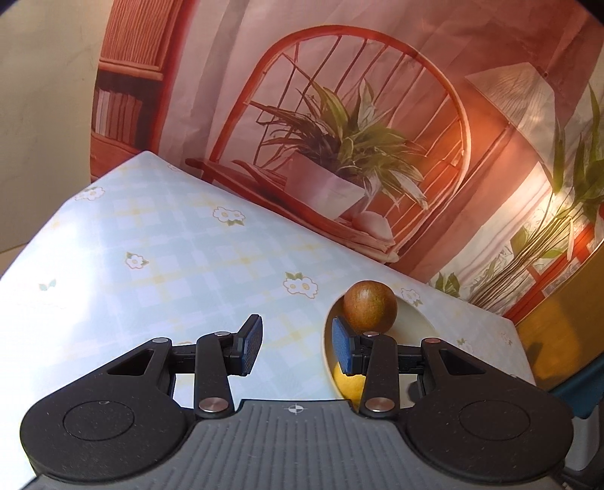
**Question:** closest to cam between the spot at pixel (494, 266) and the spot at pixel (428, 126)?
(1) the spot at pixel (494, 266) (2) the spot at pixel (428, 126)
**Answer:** 2

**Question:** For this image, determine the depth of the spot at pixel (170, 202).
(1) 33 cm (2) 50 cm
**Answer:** 1

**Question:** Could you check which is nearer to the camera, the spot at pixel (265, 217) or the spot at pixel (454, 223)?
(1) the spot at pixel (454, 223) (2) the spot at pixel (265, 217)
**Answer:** 2

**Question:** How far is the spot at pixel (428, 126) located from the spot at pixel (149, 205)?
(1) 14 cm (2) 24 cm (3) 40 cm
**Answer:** 3

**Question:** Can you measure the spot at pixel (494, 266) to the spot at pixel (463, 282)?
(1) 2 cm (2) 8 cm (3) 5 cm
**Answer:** 2

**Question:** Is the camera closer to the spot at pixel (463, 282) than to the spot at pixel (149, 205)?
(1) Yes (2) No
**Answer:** 2

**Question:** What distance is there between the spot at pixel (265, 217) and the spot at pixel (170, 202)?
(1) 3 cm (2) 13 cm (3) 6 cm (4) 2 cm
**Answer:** 2

